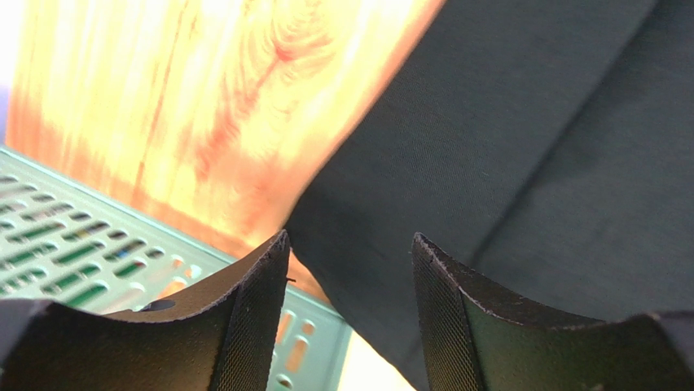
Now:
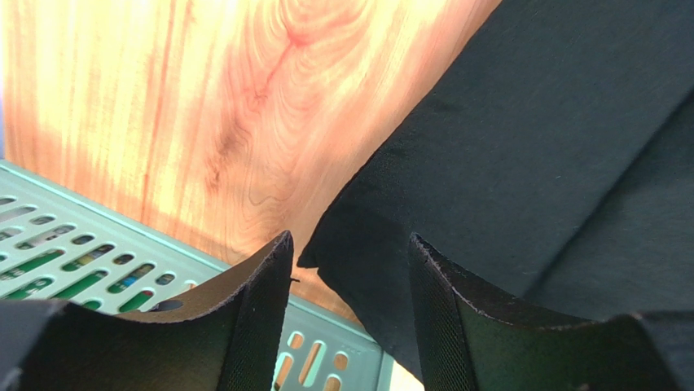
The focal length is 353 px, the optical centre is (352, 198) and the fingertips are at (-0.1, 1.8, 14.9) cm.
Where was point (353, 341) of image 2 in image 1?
[320, 314]
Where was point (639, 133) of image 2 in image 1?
[543, 143]
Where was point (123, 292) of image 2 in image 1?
[118, 262]
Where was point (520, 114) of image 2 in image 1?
[455, 122]
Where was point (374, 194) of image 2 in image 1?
[341, 183]
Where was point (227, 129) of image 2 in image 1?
[219, 125]
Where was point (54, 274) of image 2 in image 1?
[56, 243]
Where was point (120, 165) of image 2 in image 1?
[117, 154]
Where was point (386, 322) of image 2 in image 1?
[348, 295]
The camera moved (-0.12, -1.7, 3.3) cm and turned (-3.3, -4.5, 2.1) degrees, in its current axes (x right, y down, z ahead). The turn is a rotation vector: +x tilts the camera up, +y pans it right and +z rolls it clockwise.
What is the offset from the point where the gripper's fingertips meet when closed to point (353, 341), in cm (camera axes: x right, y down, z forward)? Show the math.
In image 1: (320, 314)
Lens distortion: small
Without the rotation = (320, 314) rotated by (3.3, 4.5, -2.1) degrees = (352, 292)
Shift in y = 292 - 341 = -49 px
Pixels from centre = 292 - 198 = 94 px
Depth = (focal length · move down - pixels from centre · move ahead) / shift = (353 · (-1.7) - 94 · 3.3) / (-49) = (-600.1 - 310.2) / (-49) = -910.3 / (-49) = 18.6 cm
Right of the camera = (x - centre x) · depth / focal length = (353 - 352) · 18.6 / 353 = 0.1 cm
Down from the camera = (y - centre y) · depth / focal length = (341 - 198) · 18.6 / 353 = 7.5 cm
From the fingertips = (right, down, depth) - fingertips = (0.1, 7.5, 18.6) - (-0.1, 1.8, 14.9) = (0.2, 5.7, 3.7) cm
Between the fingers? no
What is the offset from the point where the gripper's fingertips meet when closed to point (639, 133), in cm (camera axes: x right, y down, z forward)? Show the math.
In image 1: (543, 143)
Lens distortion: small
Without the rotation = (543, 143) rotated by (3.3, 4.5, -2.1) degrees = (580, 111)
Shift in x = 580 - 639 = -59 px
Pixels from centre = 580 - 352 = 228 px
Depth = (focal length · move right - pixels from centre · move ahead) / shift = (353 · (-0.12) - 228 · 3.3) / (-59) = (-42.36 - 752.4) / (-59) = -794.76 / (-59) = 13.5 cm
Right of the camera = (x - centre x) · depth / focal length = (639 - 352) · 13.5 / 353 = 11.0 cm
Down from the camera = (y - centre y) · depth / focal length = (133 - 198) · 13.5 / 353 = -2.5 cm
From the fingertips = (right, down, depth) - fingertips = (11.0, -2.5, 13.5) - (-0.1, 1.8, 14.9) = (11.1, -4.3, -1.4) cm
Between the fingers? no
